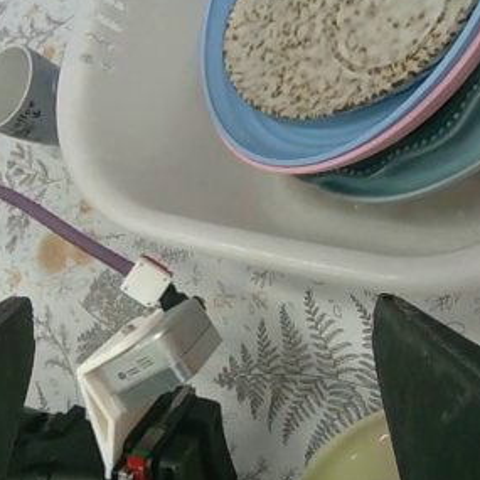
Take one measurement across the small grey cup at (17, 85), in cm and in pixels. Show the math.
Real span ≈ 7.1 cm
Edge pixels: (17, 46), (17, 138)
Span in the image = 138 − 46 = 92 px
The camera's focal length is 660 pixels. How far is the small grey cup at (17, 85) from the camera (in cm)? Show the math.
Distance from the camera = focal length × real span ÷ span in the image = 660 × 7.1 ÷ 92 = 50.9 cm
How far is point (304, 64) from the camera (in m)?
0.35
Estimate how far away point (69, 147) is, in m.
0.34
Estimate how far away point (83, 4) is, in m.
0.36
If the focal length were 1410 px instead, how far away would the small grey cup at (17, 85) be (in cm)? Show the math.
Distance from the camera = focal length × real span ÷ span in the image = 1410 × 7.1 ÷ 92 = 108.8 cm
